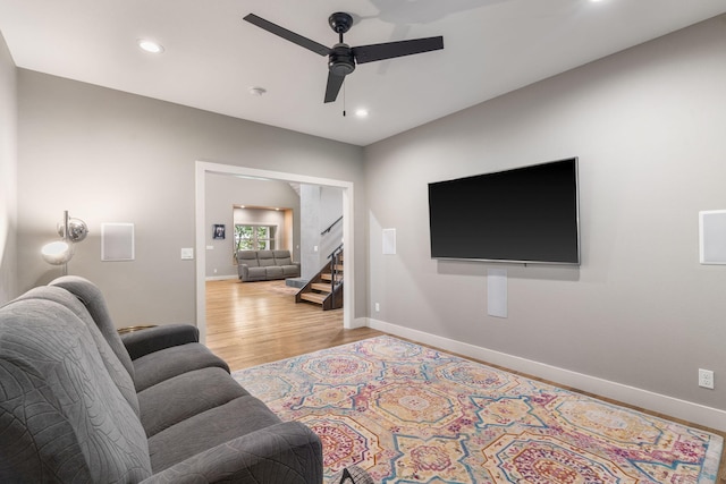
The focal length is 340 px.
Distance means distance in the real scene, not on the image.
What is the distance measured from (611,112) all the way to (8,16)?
456 cm

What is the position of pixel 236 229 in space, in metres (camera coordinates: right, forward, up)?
(-4.94, 13.33, 0.49)

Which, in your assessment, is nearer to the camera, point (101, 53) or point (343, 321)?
point (101, 53)

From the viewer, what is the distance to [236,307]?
702 centimetres

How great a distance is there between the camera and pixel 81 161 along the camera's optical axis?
3242 mm

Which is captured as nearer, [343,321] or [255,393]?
[255,393]

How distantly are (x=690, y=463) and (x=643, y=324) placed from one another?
3.26ft

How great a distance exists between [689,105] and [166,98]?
465 centimetres

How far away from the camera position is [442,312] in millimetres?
4250

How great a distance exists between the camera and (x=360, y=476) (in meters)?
1.13

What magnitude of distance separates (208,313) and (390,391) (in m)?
4.67

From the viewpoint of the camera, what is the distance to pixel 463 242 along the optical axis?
3938 millimetres

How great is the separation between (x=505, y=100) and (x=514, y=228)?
54.1 inches

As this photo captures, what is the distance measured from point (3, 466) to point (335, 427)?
209 centimetres

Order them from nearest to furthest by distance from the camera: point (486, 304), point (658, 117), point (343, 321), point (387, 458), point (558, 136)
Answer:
point (387, 458), point (658, 117), point (558, 136), point (486, 304), point (343, 321)

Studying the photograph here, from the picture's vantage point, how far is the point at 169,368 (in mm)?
2080

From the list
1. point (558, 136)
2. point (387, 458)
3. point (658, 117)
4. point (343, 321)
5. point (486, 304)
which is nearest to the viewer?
point (387, 458)

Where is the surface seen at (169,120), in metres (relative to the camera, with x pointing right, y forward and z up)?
(-2.10, 3.70, 1.32)

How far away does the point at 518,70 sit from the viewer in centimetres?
312

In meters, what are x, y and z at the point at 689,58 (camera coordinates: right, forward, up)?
(2.41, 2.52, 1.36)

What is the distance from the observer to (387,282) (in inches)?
199

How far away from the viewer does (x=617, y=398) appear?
2828 mm

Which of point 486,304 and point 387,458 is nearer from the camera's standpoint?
point 387,458
